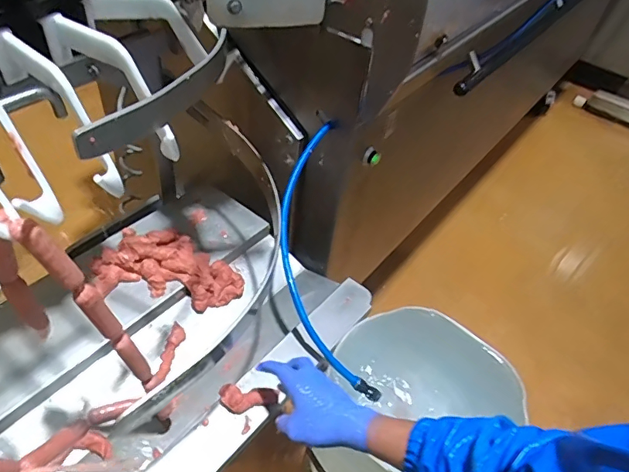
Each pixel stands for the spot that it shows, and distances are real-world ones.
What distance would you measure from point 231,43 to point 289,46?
0.512ft

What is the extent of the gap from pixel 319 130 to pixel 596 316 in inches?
56.73

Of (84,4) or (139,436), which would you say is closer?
(84,4)

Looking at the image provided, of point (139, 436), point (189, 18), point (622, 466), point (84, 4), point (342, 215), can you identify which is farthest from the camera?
point (342, 215)

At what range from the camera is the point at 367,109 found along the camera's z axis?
835 mm

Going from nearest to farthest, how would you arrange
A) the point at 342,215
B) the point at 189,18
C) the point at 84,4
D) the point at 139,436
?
the point at 84,4
the point at 189,18
the point at 139,436
the point at 342,215

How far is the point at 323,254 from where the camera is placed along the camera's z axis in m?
1.160

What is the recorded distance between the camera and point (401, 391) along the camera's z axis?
744mm

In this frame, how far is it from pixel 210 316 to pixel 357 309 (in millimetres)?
269

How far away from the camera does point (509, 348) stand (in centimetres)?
182.0

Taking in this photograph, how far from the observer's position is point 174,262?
0.843 meters

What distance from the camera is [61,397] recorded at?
728 millimetres

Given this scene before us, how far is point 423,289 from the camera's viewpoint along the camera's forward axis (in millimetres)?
1847

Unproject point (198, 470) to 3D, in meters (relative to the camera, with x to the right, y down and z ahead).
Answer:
(-0.159, 0.321, 0.648)

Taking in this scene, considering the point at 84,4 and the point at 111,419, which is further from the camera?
the point at 111,419

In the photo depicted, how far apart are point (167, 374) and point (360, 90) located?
22.50 inches

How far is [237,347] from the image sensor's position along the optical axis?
0.823 meters

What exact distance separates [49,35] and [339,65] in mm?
452

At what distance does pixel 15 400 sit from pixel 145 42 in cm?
60.2

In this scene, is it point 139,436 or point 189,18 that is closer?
point 189,18

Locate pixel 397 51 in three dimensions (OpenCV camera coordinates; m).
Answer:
(0.122, -0.272, 0.709)

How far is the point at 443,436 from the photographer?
472 mm

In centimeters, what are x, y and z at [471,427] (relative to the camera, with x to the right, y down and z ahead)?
(15.3, 18.6, 47.0)
